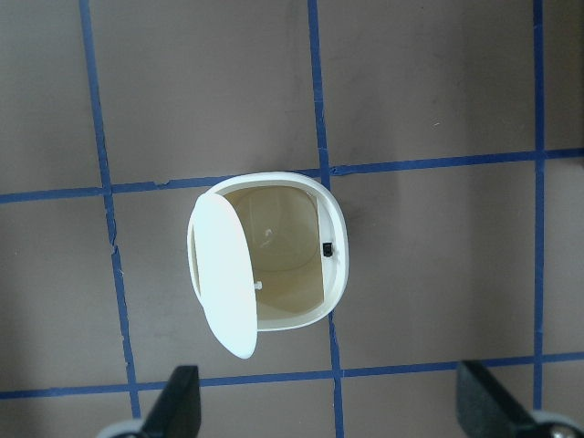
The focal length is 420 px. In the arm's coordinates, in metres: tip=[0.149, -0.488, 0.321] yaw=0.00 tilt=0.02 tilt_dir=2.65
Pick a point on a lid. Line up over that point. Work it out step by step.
Lid: pixel (225, 276)
Spot straight below the gripper: (311, 247)
Gap right in the picture ≈ -0.069 m
Gap up in the picture ≈ 0.002 m
Picture right, in the arm's axes = (cos(yaw), sin(yaw)) = (cos(0.00), sin(0.00)) = (1.000, 0.000)
Picture up, in the arm's axes = (-sin(yaw), cos(yaw)) = (0.000, 1.000)
Move = gap right * picture right + gap up * picture up = -0.069 * (1.000, 0.000) + 0.002 * (0.000, 1.000) = (-0.069, 0.002) m
Goal = tip + move = (0.149, -0.488) + (-0.069, 0.002) = (0.080, -0.486) m
Distance to move = sqrt((-0.069)^2 + 0.002^2) = 0.069 m
Lined up before moving (within 0.02 m)? 0.069 >= 0.02, so no
